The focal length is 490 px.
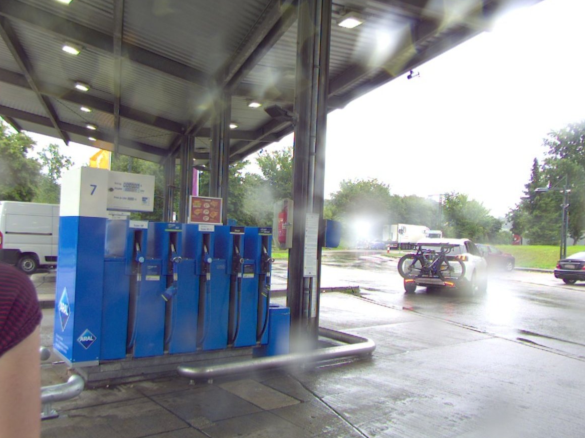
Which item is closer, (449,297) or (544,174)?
(449,297)

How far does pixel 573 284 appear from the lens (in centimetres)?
2003

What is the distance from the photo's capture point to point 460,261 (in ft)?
45.3

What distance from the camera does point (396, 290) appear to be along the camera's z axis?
13.9 metres

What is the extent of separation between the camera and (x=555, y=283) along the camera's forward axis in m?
19.9

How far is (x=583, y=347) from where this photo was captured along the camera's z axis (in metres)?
7.38

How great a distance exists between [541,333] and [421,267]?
5262 millimetres

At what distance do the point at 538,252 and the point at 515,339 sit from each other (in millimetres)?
36686

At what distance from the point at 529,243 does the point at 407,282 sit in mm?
35794

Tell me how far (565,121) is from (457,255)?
46.4 m

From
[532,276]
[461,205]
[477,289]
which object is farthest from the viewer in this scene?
[461,205]

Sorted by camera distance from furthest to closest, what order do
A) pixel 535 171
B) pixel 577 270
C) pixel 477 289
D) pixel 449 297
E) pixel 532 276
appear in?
1. pixel 535 171
2. pixel 532 276
3. pixel 577 270
4. pixel 477 289
5. pixel 449 297

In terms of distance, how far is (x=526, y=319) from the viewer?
975 cm

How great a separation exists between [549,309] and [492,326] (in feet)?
10.3

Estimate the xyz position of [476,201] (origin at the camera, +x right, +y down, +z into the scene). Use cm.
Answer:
(3043, -246, 8250)

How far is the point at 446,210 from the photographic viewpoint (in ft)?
268

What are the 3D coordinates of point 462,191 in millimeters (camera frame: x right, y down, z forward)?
(28023, -4010, 81752)

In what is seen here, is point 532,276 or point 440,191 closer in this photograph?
point 532,276

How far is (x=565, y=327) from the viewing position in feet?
30.0

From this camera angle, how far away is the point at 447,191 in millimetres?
81730

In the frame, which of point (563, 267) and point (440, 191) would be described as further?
point (440, 191)

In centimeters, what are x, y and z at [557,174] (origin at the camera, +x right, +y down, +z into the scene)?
(2732, -418, 5348)

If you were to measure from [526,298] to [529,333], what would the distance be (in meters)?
5.17
